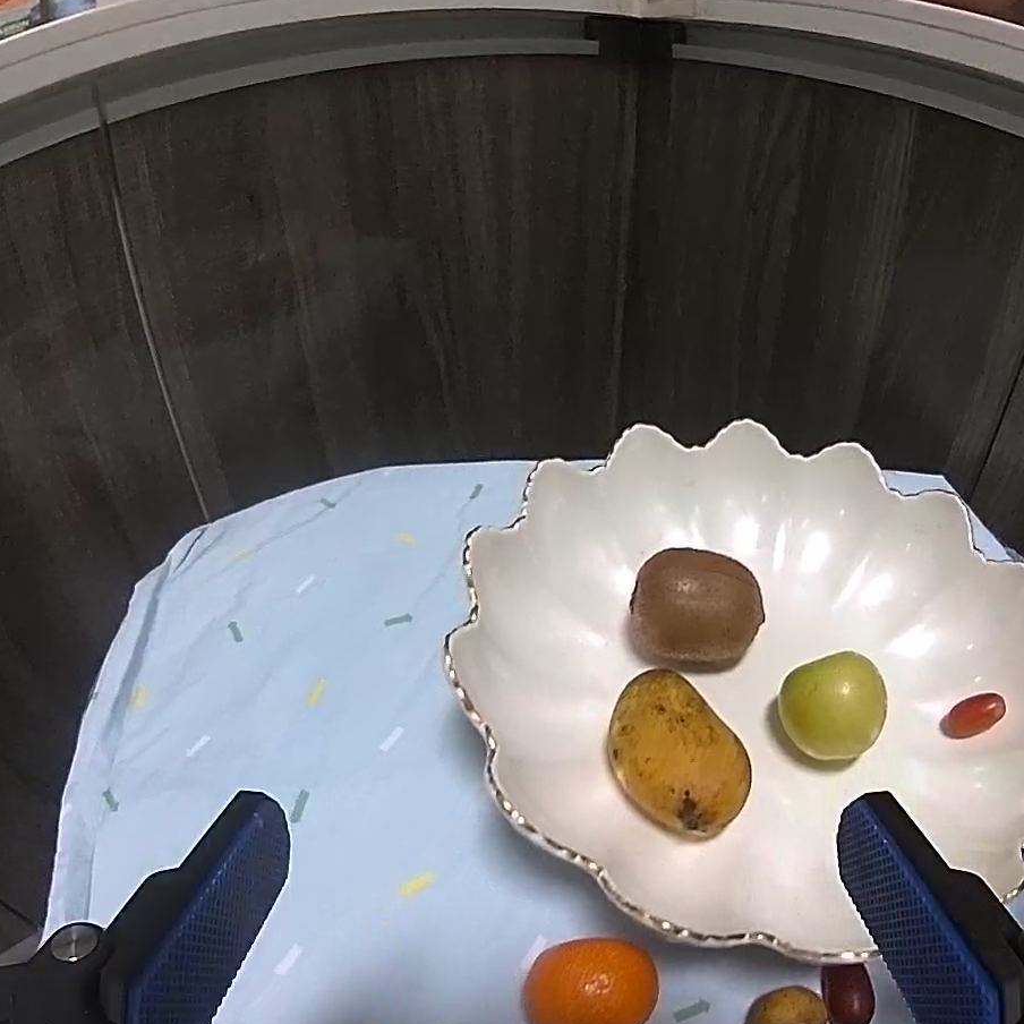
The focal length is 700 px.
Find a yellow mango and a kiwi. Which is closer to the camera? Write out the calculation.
Yellow mango: at (676, 751), depth ≈ 25.8 cm
Kiwi: at (697, 609), depth ≈ 29.9 cm
Depths: 25.8 < 29.9
Answer: yellow mango
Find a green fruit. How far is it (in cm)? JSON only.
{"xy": [833, 706], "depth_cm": 26.6}
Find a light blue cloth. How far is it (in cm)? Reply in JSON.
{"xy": [300, 649], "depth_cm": 33.6}
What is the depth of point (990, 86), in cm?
28.9
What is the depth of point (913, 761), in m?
0.289
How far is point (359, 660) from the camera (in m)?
0.334
